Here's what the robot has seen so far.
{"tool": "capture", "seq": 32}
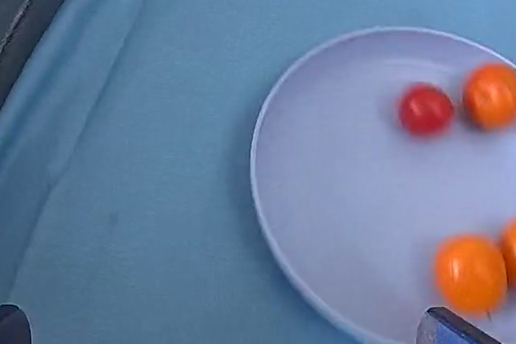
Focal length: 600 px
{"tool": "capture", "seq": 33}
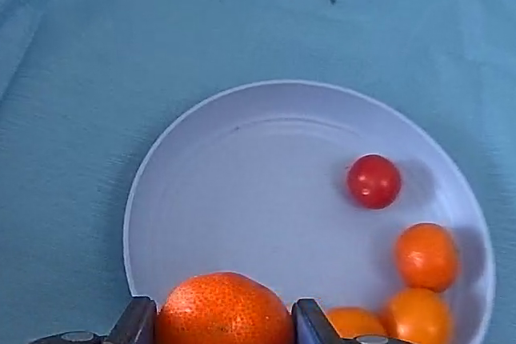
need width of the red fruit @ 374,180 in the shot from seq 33 A gripper closing on the red fruit @ 374,180 in the shot from seq 33 needs an opening of about 1.2 inches.
